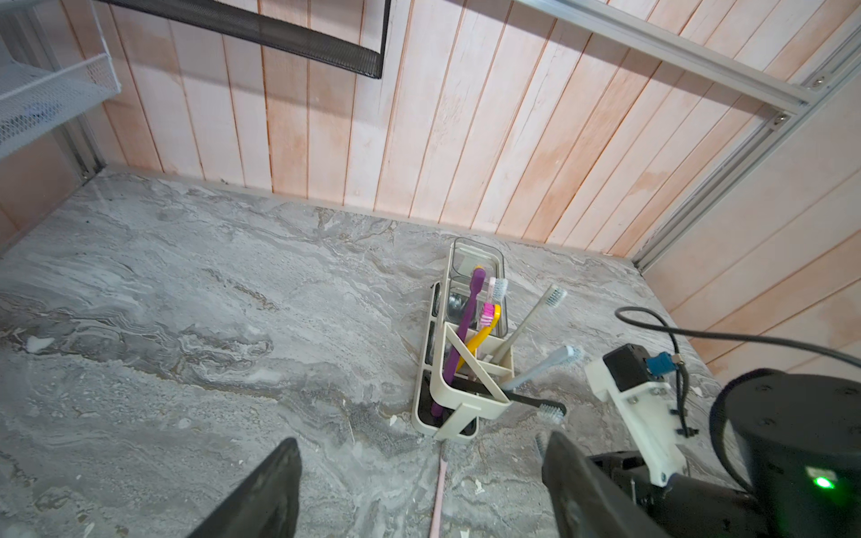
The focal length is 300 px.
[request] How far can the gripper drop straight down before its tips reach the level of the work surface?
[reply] Roughly 26.7 cm
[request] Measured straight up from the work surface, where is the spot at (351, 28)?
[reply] Roughly 26.2 cm
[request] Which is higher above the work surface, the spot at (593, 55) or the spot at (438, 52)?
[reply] The spot at (593, 55)
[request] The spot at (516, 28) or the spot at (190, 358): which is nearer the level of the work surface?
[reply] The spot at (190, 358)
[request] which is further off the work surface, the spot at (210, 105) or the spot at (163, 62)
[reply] The spot at (163, 62)
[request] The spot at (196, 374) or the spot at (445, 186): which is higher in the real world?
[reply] The spot at (445, 186)
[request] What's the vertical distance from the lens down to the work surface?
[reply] Roughly 36.7 cm
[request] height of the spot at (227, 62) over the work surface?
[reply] Roughly 18.0 cm
